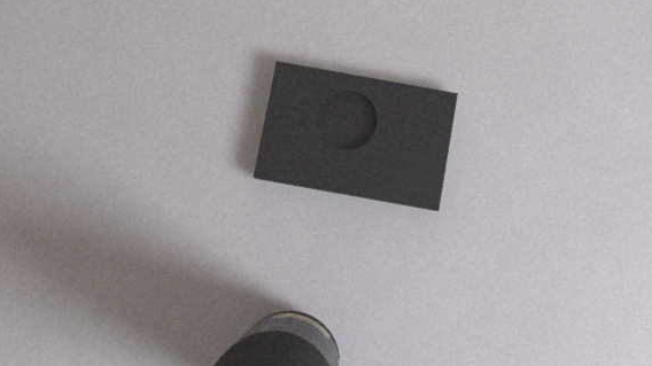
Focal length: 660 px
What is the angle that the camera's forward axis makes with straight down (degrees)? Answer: 5
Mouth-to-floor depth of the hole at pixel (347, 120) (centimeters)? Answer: 0.4
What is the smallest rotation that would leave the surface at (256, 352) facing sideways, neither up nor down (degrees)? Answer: 32
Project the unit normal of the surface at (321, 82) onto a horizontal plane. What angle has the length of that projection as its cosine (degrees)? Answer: 90
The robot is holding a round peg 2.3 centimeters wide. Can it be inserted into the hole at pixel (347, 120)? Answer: yep
